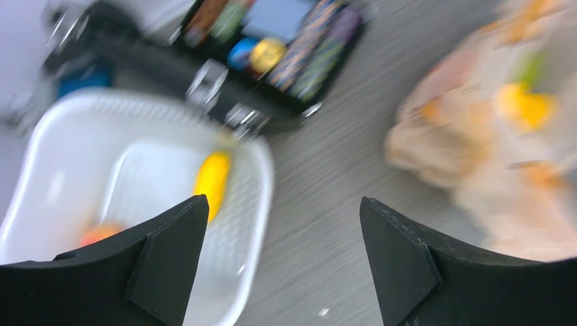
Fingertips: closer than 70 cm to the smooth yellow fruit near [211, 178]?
Yes.
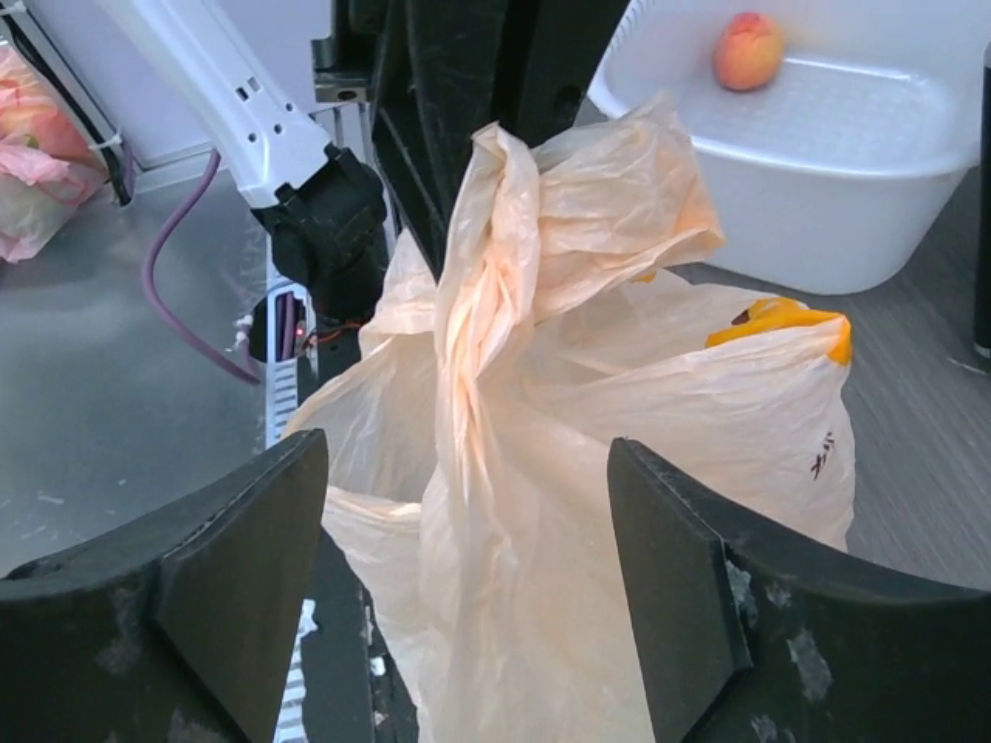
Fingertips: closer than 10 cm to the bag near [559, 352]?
Yes.
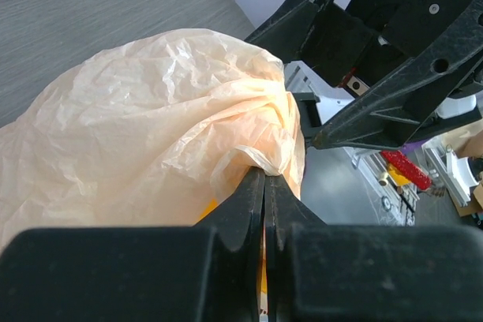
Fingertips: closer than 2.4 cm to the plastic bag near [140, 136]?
No.
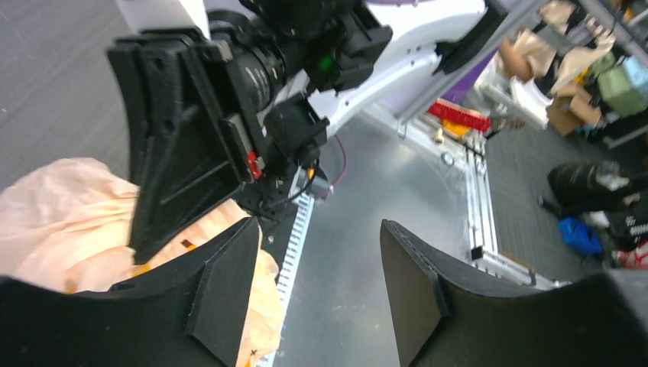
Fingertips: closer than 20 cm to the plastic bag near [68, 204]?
Yes.
